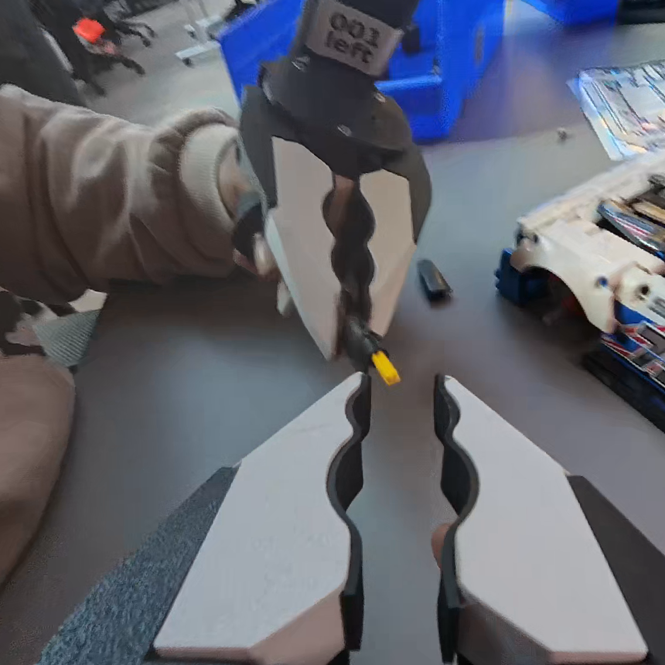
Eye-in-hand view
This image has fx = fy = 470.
From the lens, pixel (298, 574) is about 7 cm away.
The real-world distance between pixel (379, 67) and pixel (603, 247) is approximately 14 cm.
Pixel (136, 386) appears at a camera distance of 33 cm.
The camera is separated from pixel (650, 47) by 48 cm.
Looking through the camera, pixel (379, 67) is about 26 cm away.
